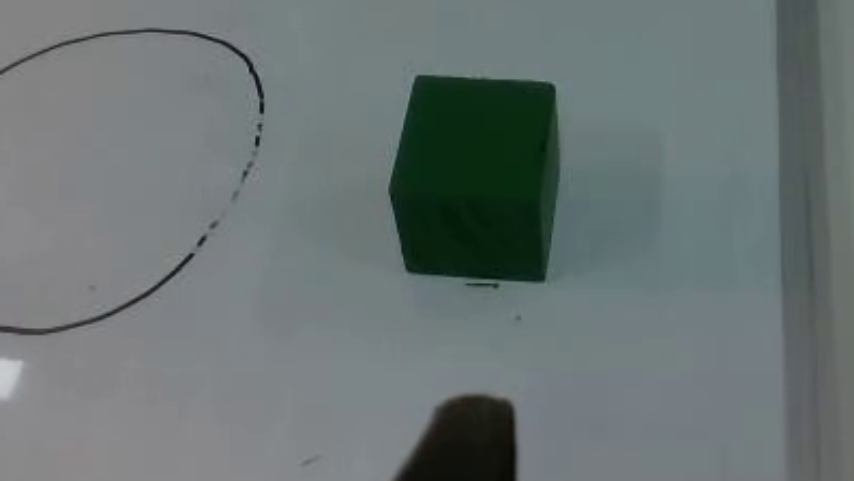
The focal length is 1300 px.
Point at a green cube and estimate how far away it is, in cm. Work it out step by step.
Position in the image: (475, 172)
Edges: (467, 275), (480, 80)
Apparent span = sqrt((480 - 467)^2 + (275 - 80)^2) = 195 px
True span: about 6.6 cm
Depth = focal length * true span / apparent span = 1300 * 6.6 / 195 = 44.0 cm
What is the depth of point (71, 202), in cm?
48.0
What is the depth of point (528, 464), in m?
0.402
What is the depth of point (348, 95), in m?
0.507
